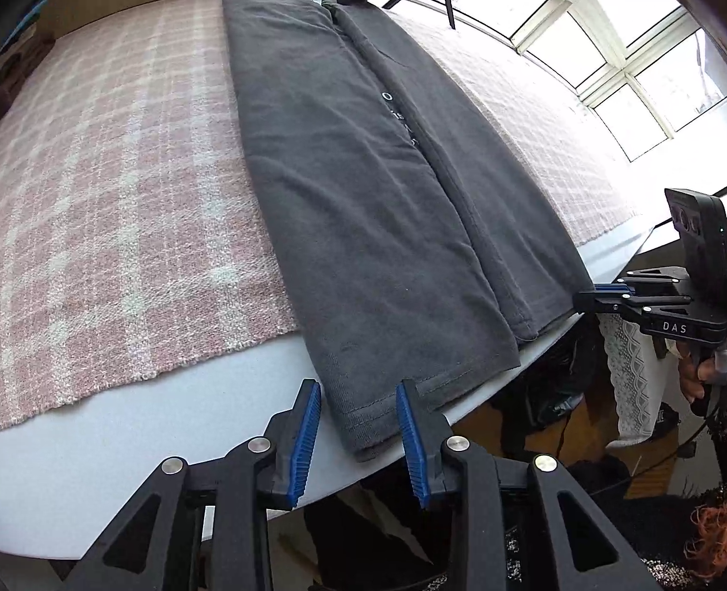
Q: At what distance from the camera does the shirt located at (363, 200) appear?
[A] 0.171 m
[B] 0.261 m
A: A
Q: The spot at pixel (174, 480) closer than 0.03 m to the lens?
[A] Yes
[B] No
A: B
